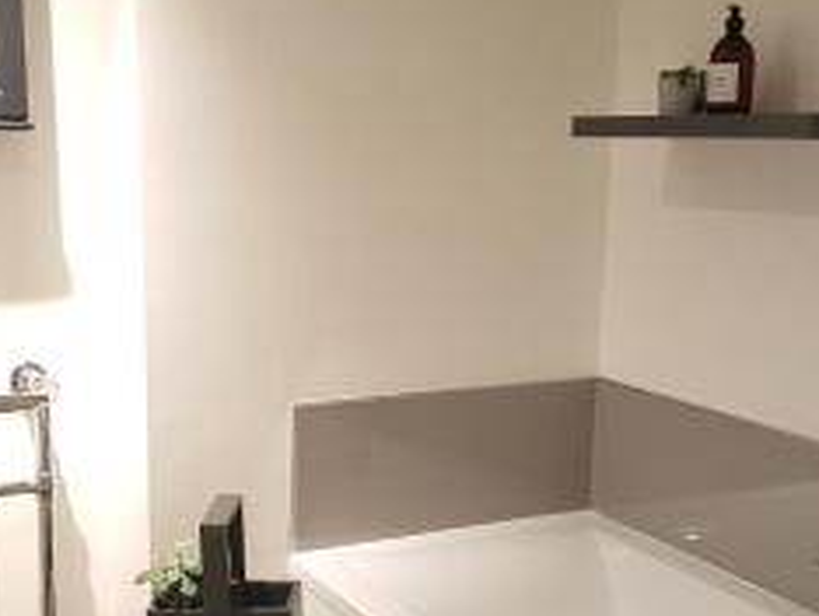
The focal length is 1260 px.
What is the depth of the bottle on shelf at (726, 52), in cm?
218.9
